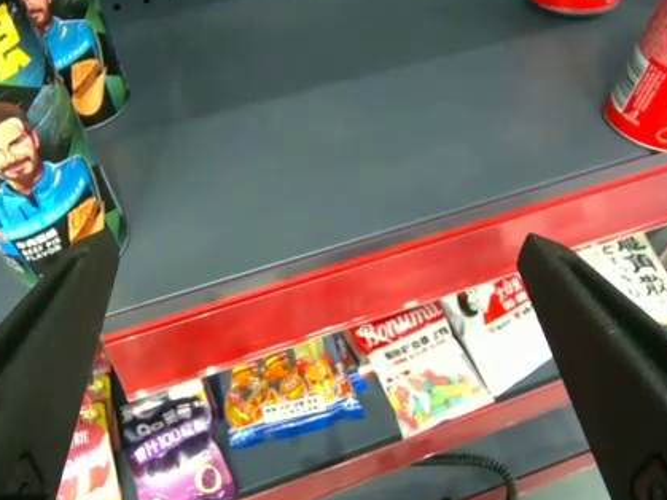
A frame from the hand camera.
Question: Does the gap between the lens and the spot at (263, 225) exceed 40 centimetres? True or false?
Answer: False

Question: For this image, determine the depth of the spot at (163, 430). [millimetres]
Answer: About 605 millimetres

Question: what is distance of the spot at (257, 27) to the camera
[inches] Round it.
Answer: About 17 inches

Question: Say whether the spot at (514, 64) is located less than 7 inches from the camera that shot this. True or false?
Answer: False

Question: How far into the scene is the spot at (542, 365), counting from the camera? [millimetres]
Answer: About 694 millimetres

